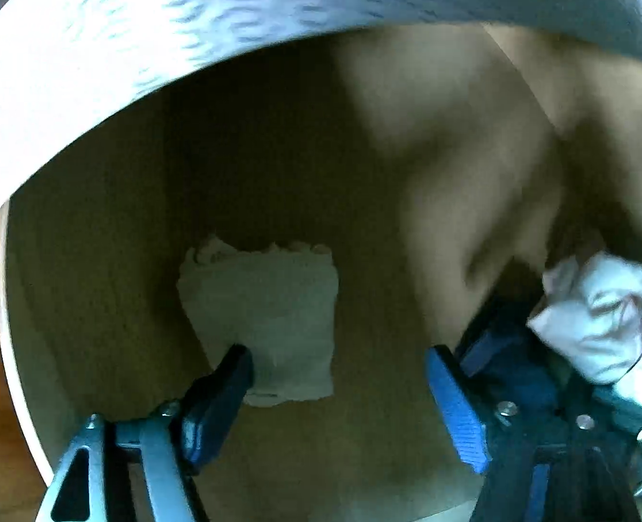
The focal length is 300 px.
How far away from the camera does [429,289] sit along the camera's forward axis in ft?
0.468

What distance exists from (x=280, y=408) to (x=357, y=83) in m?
0.197

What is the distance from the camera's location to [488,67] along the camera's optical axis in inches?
6.37

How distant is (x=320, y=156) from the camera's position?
0.511ft

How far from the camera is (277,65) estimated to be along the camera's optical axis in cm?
16.9

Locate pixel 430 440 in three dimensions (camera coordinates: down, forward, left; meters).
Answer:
(0.097, 0.130, -0.058)

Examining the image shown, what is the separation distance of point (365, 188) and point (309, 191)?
0.097 feet

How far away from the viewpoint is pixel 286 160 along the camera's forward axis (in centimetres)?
15.5

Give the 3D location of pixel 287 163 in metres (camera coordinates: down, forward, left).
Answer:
(-0.053, 0.155, 0.018)

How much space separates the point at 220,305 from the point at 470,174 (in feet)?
0.499

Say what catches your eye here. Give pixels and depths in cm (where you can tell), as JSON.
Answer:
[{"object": "light wooden box", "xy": [384, 437], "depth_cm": 13.1}, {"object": "folded white cloth", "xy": [269, 317]}]

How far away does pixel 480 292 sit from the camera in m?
0.141

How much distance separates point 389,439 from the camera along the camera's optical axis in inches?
5.16

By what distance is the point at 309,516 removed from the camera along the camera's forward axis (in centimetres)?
12.2

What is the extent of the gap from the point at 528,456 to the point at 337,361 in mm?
102
